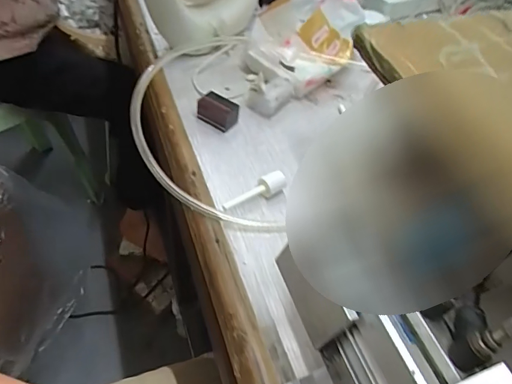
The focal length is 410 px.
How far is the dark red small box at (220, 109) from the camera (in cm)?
41.7
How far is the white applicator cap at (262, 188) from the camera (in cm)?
35.8
